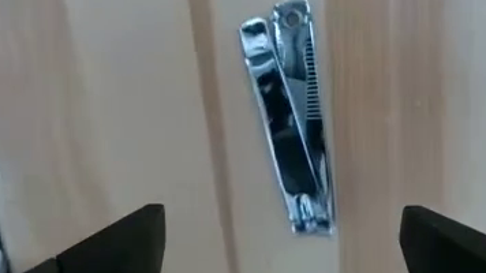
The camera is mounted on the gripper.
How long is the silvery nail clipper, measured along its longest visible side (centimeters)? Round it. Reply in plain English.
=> The actual length of the silvery nail clipper is close to 8 centimeters.
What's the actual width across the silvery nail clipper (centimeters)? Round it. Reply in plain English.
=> To fit around the silvery nail clipper, the fingers should spread 2 centimeters.
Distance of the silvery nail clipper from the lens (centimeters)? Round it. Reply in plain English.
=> Relative to the camera, the silvery nail clipper sits at a depth of 15 centimeters.
